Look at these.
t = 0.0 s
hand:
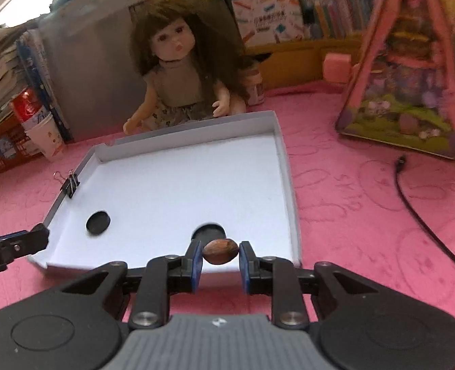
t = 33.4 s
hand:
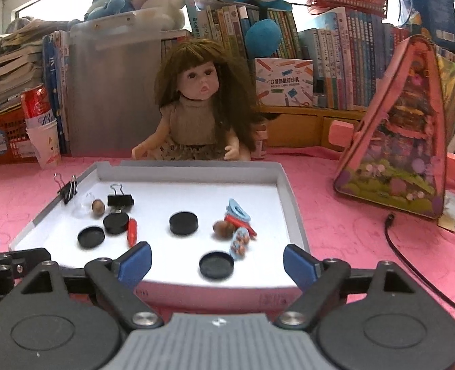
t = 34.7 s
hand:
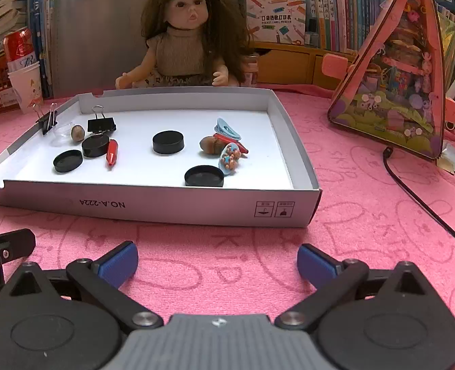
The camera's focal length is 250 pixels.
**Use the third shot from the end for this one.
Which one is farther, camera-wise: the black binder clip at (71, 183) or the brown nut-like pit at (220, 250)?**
I'd go with the black binder clip.

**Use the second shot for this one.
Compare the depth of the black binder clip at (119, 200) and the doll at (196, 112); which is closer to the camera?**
The black binder clip, by the look of it.

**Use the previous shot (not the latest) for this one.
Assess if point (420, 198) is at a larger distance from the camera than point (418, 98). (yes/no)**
yes

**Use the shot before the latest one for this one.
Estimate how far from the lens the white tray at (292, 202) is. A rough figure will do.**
0.29 meters from the camera.

